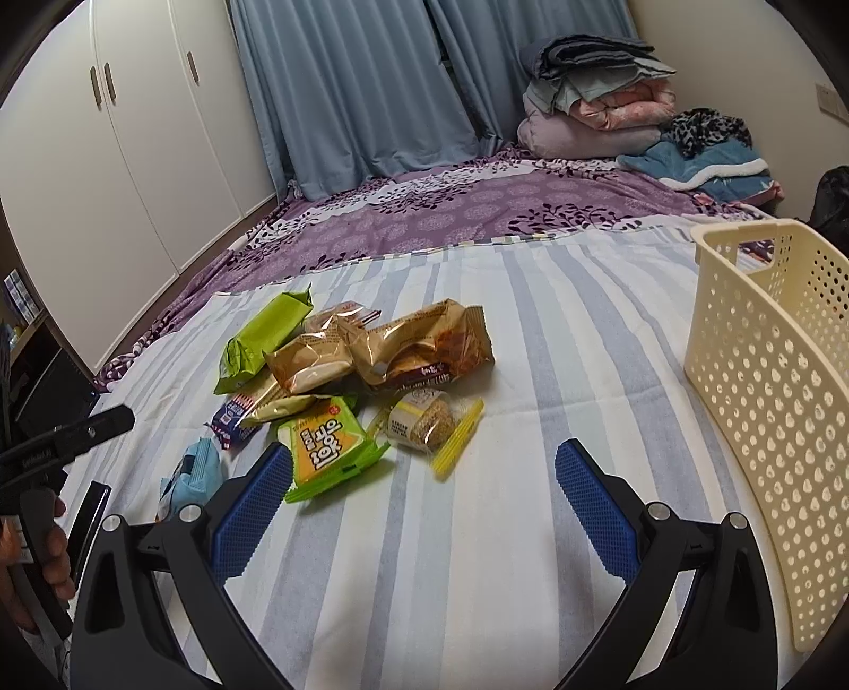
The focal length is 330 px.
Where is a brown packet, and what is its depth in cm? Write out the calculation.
Position in the image: (434, 346)
Edges: (353, 359), (487, 334)
Size in the image = √((487 − 353)² + (359 − 334)²) = 136 px
Actual size ≈ 8.9 cm
Distance from the camera = focal length × actual size ÷ size in the image = 330 × 8.9 ÷ 136 = 21.6 cm
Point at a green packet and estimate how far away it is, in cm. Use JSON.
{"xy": [243, 358], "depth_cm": 26.8}
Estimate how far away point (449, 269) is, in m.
0.421
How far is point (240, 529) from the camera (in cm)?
6.7
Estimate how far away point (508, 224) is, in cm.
67.1
